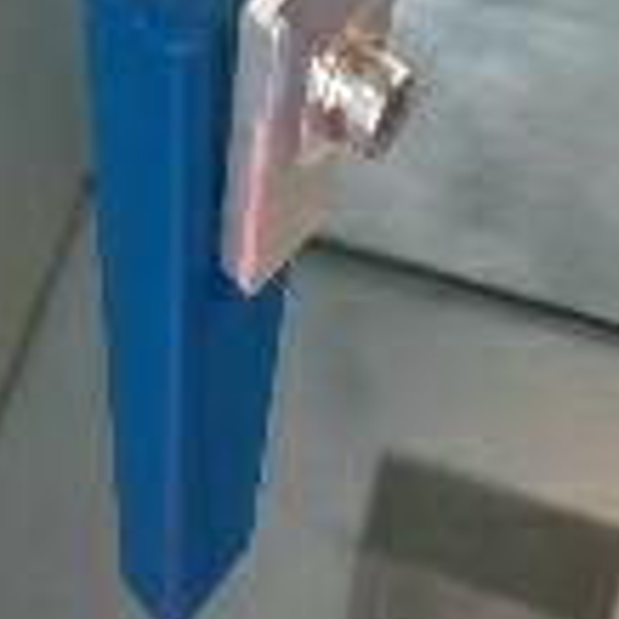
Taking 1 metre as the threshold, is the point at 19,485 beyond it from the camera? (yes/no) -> no
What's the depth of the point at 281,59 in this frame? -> About 11.5 centimetres from the camera.
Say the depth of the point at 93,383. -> Somewhere near 49.3 centimetres.
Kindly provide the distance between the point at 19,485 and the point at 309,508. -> My estimate is 15.4 centimetres.
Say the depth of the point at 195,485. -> It's about 18.8 centimetres away.
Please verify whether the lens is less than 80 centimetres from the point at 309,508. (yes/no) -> yes
